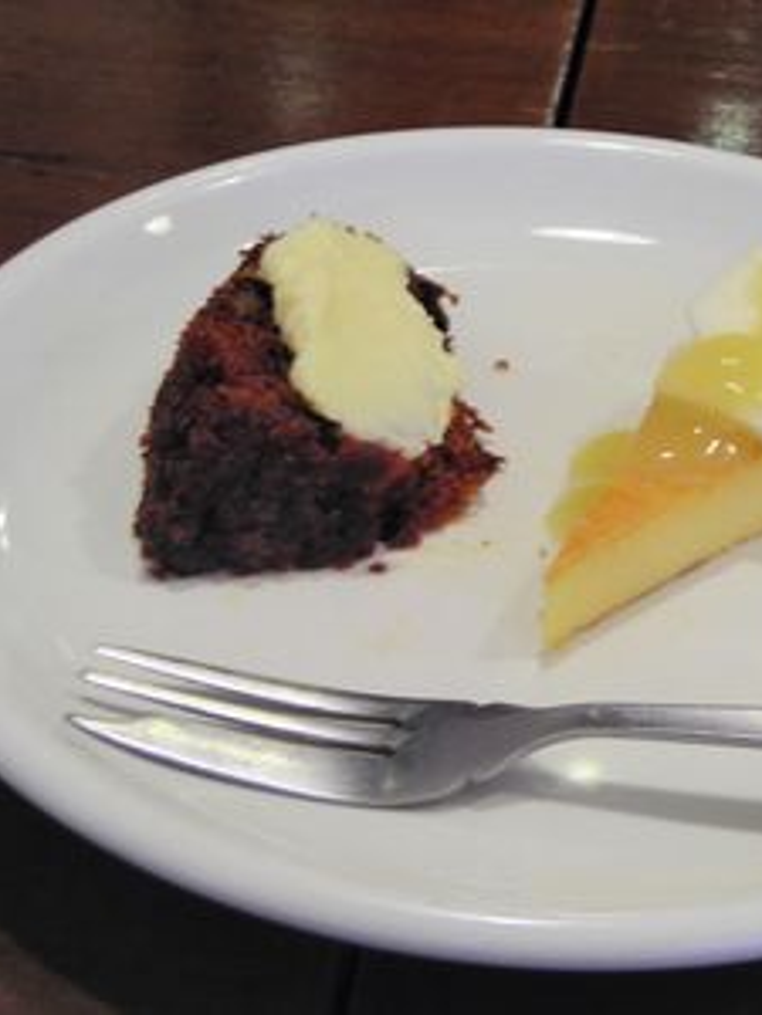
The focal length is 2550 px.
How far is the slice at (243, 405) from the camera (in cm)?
44.5
